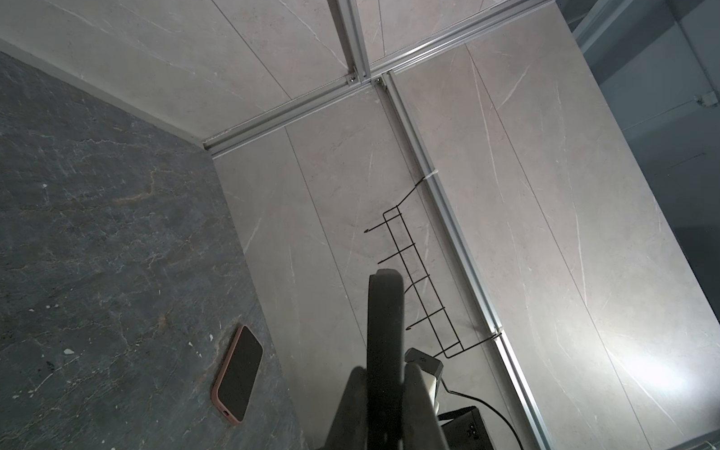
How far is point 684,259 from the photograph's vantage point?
62.1cm

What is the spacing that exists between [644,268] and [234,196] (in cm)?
99.5

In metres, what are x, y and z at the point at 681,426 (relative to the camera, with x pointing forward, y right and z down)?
(0.606, 0.694, 0.408)

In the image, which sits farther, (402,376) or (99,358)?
(99,358)

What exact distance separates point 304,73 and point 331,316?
0.536 m

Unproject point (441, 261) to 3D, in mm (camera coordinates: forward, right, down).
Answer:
(713, 198, 81)

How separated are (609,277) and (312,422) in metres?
0.760

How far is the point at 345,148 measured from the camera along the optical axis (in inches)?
30.55

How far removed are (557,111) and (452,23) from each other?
32.4 cm

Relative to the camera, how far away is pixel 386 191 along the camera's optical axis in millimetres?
750

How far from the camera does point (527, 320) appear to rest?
2.206 ft

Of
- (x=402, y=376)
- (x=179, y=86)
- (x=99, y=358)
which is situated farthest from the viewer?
(x=179, y=86)

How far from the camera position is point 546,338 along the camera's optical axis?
66.3 centimetres

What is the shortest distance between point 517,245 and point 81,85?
2.766ft

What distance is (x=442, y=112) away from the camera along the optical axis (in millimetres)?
735

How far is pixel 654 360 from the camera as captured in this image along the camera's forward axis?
622 mm

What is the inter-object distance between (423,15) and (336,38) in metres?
0.201

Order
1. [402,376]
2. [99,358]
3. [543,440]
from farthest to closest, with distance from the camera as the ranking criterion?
1. [543,440]
2. [99,358]
3. [402,376]

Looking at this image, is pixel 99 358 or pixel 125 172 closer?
pixel 99 358

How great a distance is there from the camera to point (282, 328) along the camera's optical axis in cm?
77.1

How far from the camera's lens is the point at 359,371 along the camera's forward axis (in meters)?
0.090

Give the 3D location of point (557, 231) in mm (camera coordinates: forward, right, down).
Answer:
(672, 463, 15)
